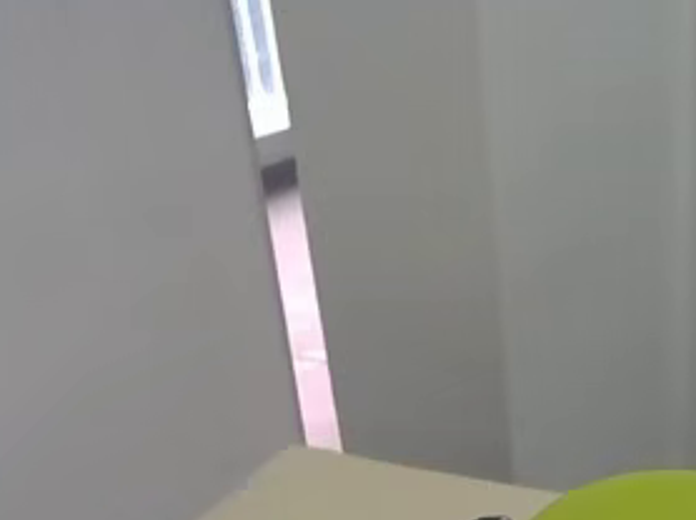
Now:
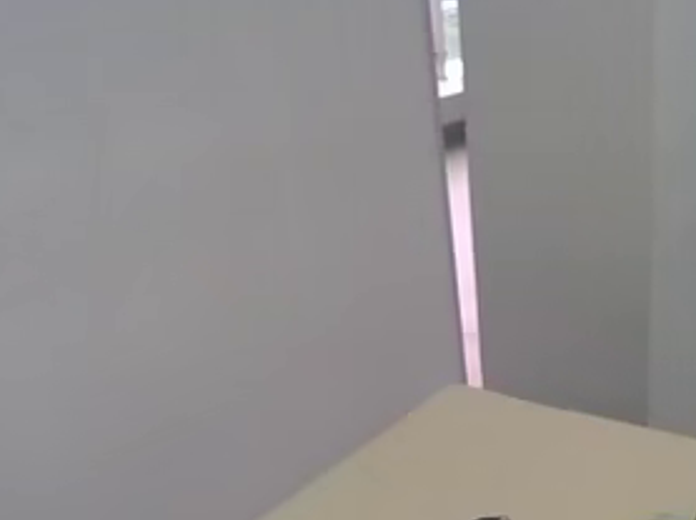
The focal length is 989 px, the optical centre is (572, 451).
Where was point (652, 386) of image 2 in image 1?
[511, 432]
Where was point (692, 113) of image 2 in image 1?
[528, 152]
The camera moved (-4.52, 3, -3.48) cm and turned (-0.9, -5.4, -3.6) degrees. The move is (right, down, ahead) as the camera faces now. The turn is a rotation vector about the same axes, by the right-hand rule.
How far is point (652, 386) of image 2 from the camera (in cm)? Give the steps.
Same point in image 1: (511, 432)
Lens distortion: small
Without the rotation = (511, 432) rotated by (0.9, 5.4, 3.6) degrees = (606, 416)
Disparity in x = 606 - 652 = -46 px
Pixels from centre = 606 - 572 = 34 px
Depth = (focal length * move right - pixels from centre * move ahead) / disparity = (989 * (-4.52) - 34 * (-3.48)) / (-46) = (-4470.28 - (-118.32)) / (-46) = -4351.96 / (-46) = 94.6 cm
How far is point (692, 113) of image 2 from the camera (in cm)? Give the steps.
Same point in image 1: (528, 152)
Lens distortion: small
Without the rotation = (528, 152) rotated by (0.9, 5.4, 3.6) degrees = (641, 135)
Disparity in x = 641 - 692 = -51 px
Pixels from centre = 641 - 572 = 69 px
Depth = (focal length * move right - pixels from centre * move ahead) / disparity = (989 * (-4.52) - 69 * (-3.48)) / (-51) = (-4470.28 - (-240.12)) / (-51) = -4230.16 / (-51) = 82.9 cm
